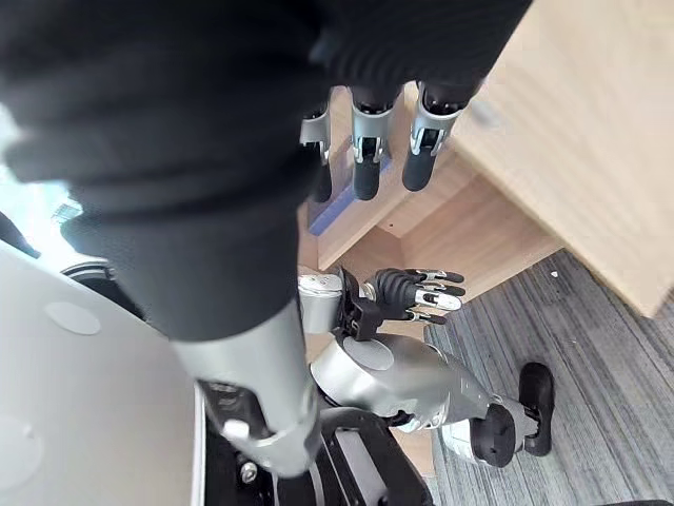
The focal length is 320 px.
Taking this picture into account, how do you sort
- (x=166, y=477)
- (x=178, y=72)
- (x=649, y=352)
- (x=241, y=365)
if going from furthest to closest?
1. (x=649, y=352)
2. (x=166, y=477)
3. (x=241, y=365)
4. (x=178, y=72)

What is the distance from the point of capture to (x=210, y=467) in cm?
11.3

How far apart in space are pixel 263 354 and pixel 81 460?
88 millimetres

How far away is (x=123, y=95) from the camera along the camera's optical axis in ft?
0.126

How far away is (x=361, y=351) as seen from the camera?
0.999 ft

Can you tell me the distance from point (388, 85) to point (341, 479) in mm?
143

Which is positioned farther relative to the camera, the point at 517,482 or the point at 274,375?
the point at 517,482

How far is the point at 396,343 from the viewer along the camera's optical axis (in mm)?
337

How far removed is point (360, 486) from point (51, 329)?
140 millimetres

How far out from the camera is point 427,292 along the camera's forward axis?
36.0cm

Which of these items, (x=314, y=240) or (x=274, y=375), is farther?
(x=314, y=240)

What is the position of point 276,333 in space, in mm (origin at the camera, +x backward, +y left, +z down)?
(-63, 10, 14)

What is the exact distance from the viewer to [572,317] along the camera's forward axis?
2.353 ft

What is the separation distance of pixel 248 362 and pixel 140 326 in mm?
123

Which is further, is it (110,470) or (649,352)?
(649,352)

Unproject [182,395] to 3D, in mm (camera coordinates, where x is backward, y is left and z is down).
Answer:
(-145, 66, 59)

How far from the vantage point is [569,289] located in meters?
0.743

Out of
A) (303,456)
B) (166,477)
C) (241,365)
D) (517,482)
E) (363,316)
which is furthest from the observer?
(517,482)

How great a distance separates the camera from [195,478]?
11.0cm

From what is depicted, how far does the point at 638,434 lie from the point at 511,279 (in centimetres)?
41.2

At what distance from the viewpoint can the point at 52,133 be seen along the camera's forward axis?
0.042 meters

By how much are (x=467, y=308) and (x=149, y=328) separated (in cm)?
95.6

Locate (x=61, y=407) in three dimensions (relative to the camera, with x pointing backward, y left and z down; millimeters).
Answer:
(-109, 91, 49)
